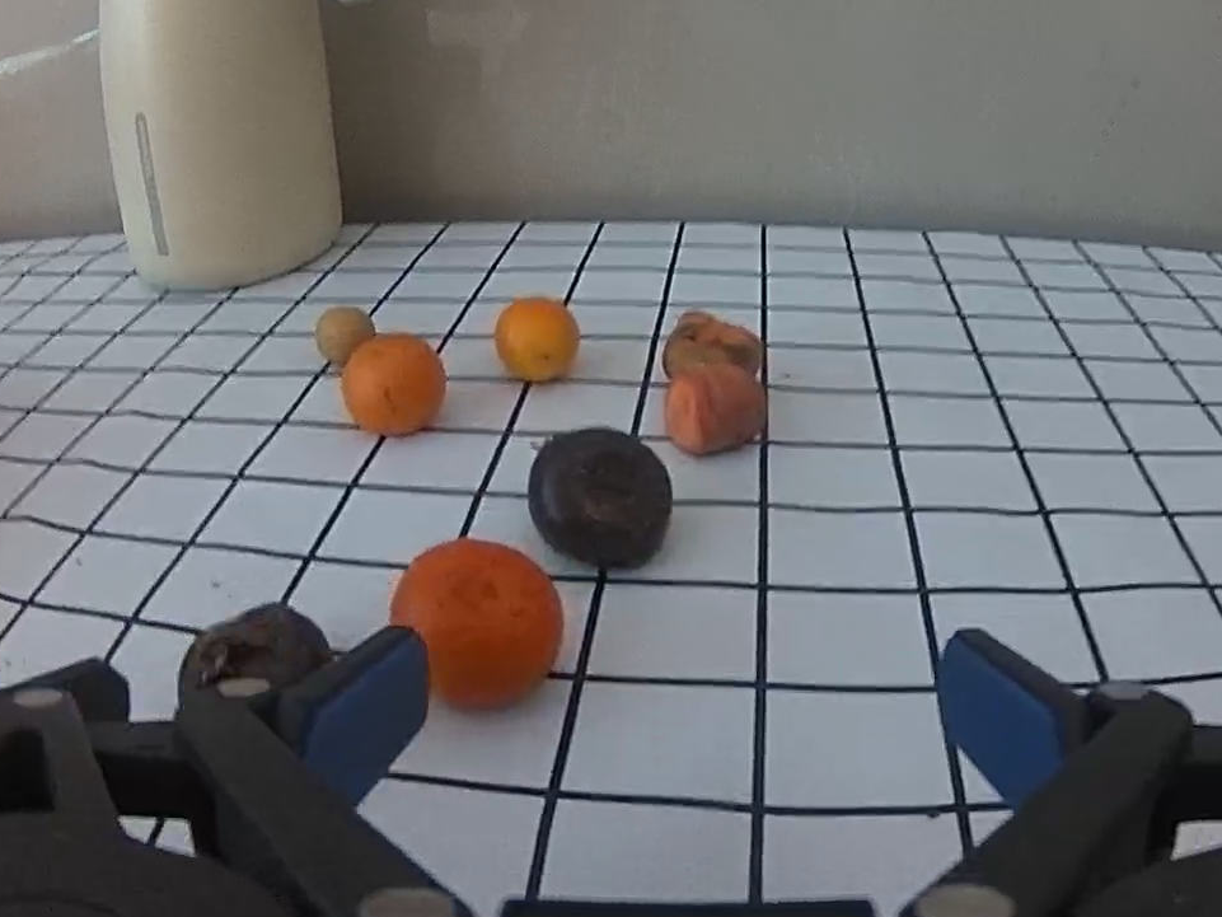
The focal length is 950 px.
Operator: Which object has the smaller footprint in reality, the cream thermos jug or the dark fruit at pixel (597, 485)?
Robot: the dark fruit
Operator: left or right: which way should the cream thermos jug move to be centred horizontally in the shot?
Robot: right
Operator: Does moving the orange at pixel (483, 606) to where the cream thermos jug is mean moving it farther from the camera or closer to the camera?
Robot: farther
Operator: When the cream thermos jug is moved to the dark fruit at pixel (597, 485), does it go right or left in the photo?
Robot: right
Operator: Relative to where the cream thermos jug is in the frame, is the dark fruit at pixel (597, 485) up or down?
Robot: down
